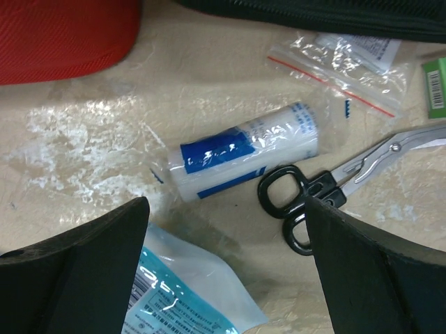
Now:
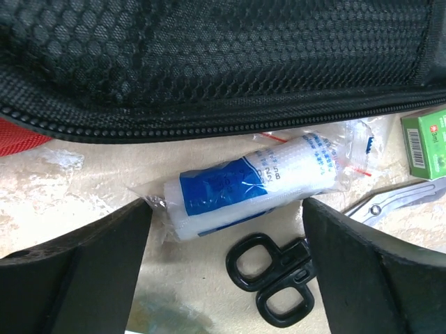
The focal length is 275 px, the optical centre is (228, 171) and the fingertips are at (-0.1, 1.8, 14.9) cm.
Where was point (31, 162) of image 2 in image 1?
[88, 88]
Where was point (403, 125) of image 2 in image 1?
[424, 70]
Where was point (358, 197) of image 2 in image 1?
[380, 136]
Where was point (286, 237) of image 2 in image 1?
[313, 170]
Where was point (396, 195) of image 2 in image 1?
[416, 135]
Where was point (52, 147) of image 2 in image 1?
[109, 75]
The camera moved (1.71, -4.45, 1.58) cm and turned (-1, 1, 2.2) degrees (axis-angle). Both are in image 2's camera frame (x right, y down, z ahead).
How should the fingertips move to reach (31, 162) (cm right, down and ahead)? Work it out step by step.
Match in image 1: (88, 88)
Lens distortion: small
With the camera's turn undone = (88, 88) rotated by (1, -1, -2.2) degrees = (78, 88)
Disparity in y = 88 - 162 = -74 px
Pixels from centre = 88 - 171 = -83 px
Depth = (focal length × move down - pixels from centre × move ahead) / disparity = (275 × (-4.45) - (-83) × 1.58) / (-74) = (-1223.75 - (-131.14)) / (-74) = -1092.61 / (-74) = 14.8 cm
Right of the camera ≈ -10.8 cm
Down from the camera ≈ -0.5 cm
Offset = (right, down, depth) - fingertips = (-10.8, -0.5, 14.8) - (-0.1, 1.8, 14.9) = (-10.7, -2.3, -0.1) cm
Would the fingertips close on that exact spot? no
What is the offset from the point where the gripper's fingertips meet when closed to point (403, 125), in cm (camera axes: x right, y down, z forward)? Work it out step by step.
Match in image 1: (424, 70)
Lens distortion: small
With the camera's turn undone = (424, 70) rotated by (1, -1, -2.2) degrees = (414, 58)
Disparity in y = 58 - 125 = -67 px
Pixels from centre = 58 - 171 = -113 px
Depth = (focal length × move down - pixels from centre × move ahead) / disparity = (275 × (-4.45) - (-113) × 1.58) / (-67) = (-1223.75 - (-178.54)) / (-67) = -1045.21 / (-67) = 15.6 cm
Right of the camera = (x - centre x) × depth / focal length = (403 - 228) × 15.6 / 275 = 9.9 cm
Down from the camera = (y - centre y) × depth / focal length = (125 - 171) × 15.6 / 275 = -2.6 cm
Offset = (right, down, depth) - fingertips = (9.9, -2.6, 15.6) - (-0.1, 1.8, 14.9) = (10.0, -4.4, 0.7) cm
Would the fingertips close on that exact spot? no
